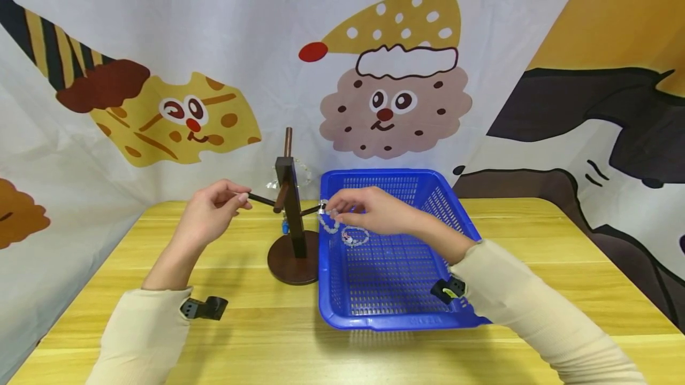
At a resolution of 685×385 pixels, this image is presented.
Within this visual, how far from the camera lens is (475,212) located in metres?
0.635

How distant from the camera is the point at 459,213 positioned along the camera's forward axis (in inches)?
18.38

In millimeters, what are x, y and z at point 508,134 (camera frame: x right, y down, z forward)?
(322, -123, 479)

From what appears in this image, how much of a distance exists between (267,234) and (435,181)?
1.279ft

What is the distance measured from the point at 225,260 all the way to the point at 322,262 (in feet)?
0.772

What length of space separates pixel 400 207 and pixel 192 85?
0.370m

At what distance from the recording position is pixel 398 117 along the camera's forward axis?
46.0cm

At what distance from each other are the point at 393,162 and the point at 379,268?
0.247 m

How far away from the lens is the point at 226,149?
1.571 feet

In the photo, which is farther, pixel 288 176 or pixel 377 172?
pixel 377 172

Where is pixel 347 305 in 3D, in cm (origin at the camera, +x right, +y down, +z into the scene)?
(1.1, 20.7, 41.7)

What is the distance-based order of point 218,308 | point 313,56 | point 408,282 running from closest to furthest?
point 218,308
point 313,56
point 408,282

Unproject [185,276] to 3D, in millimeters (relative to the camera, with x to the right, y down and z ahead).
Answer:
(-171, 102, 277)

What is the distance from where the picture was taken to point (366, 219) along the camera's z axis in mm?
311

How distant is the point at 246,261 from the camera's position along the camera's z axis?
0.490 metres

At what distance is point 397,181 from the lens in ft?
1.874

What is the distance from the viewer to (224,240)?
530 millimetres

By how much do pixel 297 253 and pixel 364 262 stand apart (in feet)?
0.431

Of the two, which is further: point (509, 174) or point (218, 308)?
point (509, 174)

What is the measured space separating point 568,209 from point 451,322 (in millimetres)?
523

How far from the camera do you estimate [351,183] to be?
56.8 centimetres

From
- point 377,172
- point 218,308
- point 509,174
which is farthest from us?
point 509,174

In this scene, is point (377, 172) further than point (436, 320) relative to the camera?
Yes
